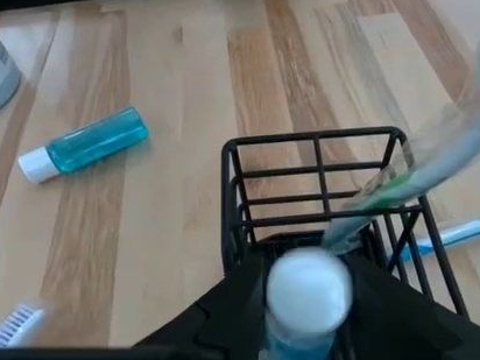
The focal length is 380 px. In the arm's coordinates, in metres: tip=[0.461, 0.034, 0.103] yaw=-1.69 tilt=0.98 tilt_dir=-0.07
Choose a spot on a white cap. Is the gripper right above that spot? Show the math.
White cap: pixel (303, 287)
Spot straight below the gripper: (305, 271)
Offset right in the image ≈ -0.002 m
Offset up in the image ≈ -0.010 m
Image right, in the arm's axes = (cos(yaw), sin(yaw)) = (cos(-1.69), sin(-1.69)) = (-0.119, -0.993)
Image up, in the arm's axes = (-sin(yaw), cos(yaw)) = (0.993, -0.119)
Move = offset right × image right + offset up × image up = -0.002 × (-0.119, -0.993) + (-0.010) × (0.993, -0.119) = (-0.010, 0.003) m
Target = tip + move = (0.461, 0.034) + (-0.010, 0.003) = (0.451, 0.037) m
Distance to move = √((-0.010)² + 0.003²) = 0.010 m
Lined up (within 0.02 m)? 0.010 < 0.02, so yes
